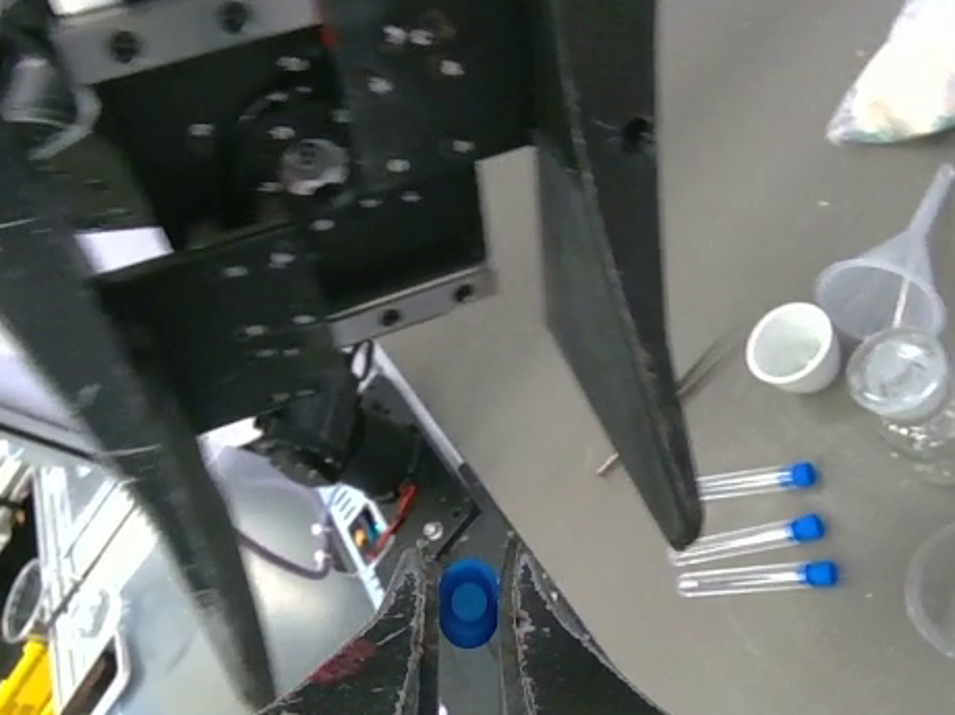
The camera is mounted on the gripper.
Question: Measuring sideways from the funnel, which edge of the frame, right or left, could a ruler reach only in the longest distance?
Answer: Left.

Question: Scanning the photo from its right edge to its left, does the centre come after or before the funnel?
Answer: After.

